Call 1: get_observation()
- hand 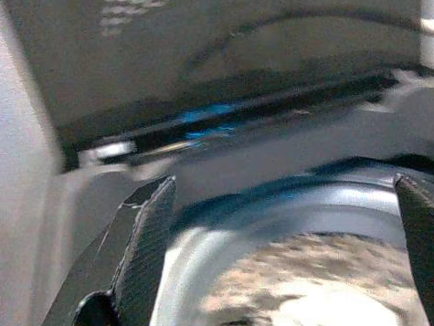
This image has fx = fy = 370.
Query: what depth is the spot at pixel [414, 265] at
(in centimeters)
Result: 9.5 centimetres.
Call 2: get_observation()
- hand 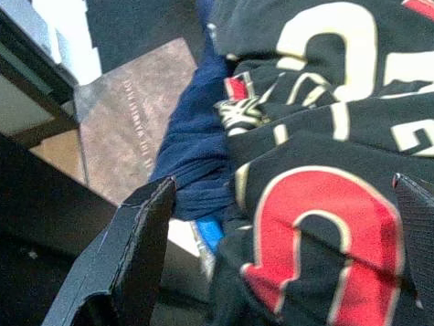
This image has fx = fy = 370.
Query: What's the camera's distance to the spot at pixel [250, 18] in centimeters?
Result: 22.6 centimetres from the camera.
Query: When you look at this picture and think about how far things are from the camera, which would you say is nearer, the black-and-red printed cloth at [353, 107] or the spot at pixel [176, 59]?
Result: The black-and-red printed cloth at [353, 107] is closer to the camera.
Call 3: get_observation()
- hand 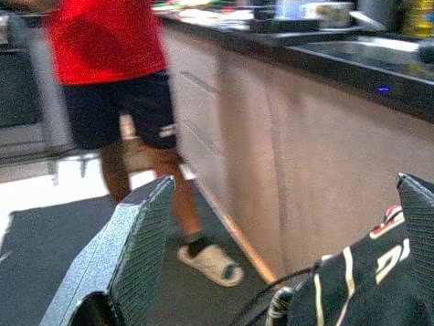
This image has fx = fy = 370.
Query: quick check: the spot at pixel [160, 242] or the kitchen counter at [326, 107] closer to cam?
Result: The spot at pixel [160, 242] is nearer the lens.
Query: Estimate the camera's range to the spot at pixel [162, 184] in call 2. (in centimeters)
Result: The camera is 11.1 centimetres from the spot at pixel [162, 184] in call 2.
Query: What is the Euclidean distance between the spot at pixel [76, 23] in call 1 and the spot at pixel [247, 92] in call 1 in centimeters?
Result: Close to 18.9 centimetres.
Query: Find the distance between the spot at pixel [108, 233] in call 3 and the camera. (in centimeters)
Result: 8.6 centimetres.
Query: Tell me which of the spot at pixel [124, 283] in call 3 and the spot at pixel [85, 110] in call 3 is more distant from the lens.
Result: It would be the spot at pixel [85, 110] in call 3.
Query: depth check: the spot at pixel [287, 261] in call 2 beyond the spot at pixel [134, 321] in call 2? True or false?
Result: True.
